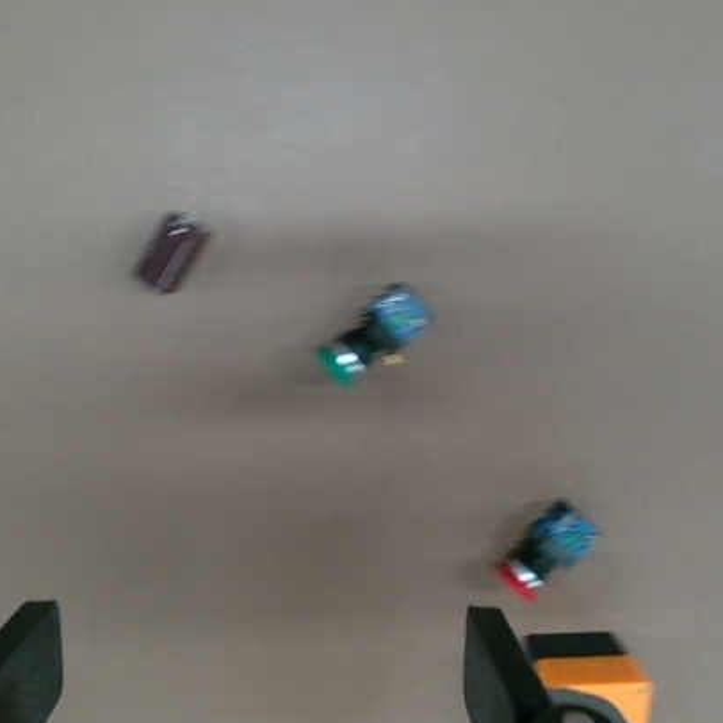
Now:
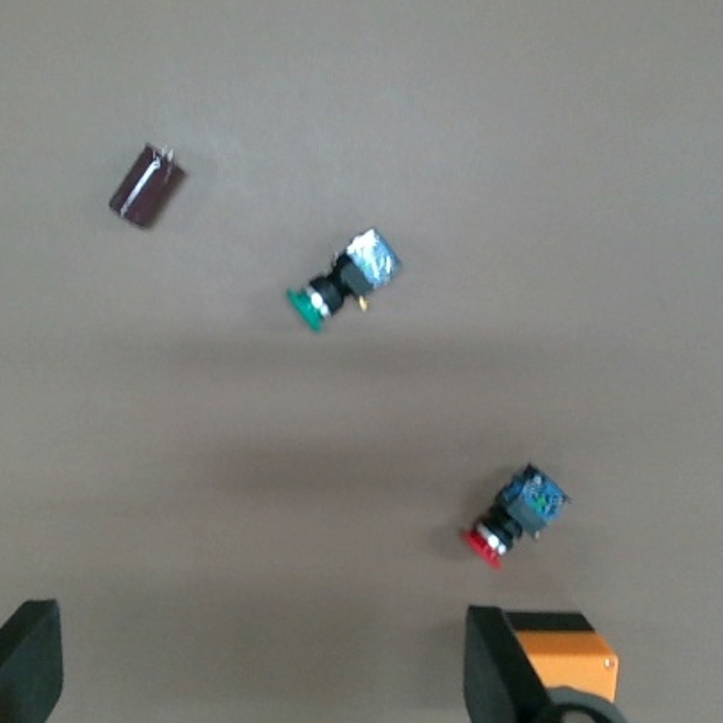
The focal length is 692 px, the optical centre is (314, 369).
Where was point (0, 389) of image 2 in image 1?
[36, 453]
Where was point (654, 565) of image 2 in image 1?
[682, 588]
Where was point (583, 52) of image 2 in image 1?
[611, 91]
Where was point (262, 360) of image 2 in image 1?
[293, 414]
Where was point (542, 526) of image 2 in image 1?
[575, 559]
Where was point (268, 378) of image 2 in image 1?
[299, 431]
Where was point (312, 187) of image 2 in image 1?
[336, 243]
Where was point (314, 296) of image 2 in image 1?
[340, 353]
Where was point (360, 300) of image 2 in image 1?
[387, 354]
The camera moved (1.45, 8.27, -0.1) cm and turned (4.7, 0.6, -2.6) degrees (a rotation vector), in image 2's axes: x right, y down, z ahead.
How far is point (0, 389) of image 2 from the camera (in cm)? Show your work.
In image 1: (36, 453)
Lens distortion: small
With the camera's turn undone = (36, 453) rotated by (-4.7, -0.6, 2.6) degrees = (19, 499)
Shift in y = 499 - 389 = 110 px
Pixels from centre = 499 - 369 = 130 px
Depth = (focal length · move down - pixels from centre · move ahead) / shift = (692 · 8.27 - 130 · (-0.1)) / 110 = (5722.84 - (-13)) / 110 = 5735.84 / 110 = 52.1 cm
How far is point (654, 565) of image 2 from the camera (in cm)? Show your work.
In image 1: (682, 588)
Lens distortion: small
With the camera's turn undone = (682, 588) rotated by (-4.7, -0.6, 2.6) degrees = (672, 668)
Shift in y = 668 - 565 = 103 px
Pixels from centre = 668 - 369 = 299 px
Depth = (focal length · move down - pixels from centre · move ahead) / shift = (692 · 8.27 - 299 · (-0.1)) / 103 = (5722.84 - (-29.9)) / 103 = 5752.74 / 103 = 55.9 cm
